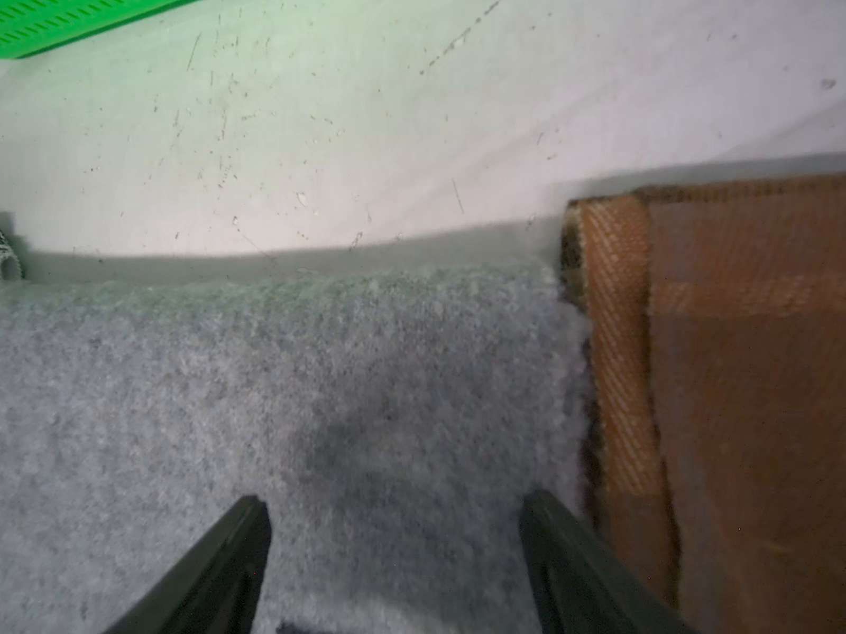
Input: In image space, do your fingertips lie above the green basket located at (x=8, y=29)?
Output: No.
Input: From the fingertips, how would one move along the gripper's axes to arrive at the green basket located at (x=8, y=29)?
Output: 202 mm left, 128 mm up and 162 mm forward from the fingertips.
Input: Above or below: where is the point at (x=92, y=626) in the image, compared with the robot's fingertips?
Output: The point at (x=92, y=626) appears below the robot's fingertips in the image.
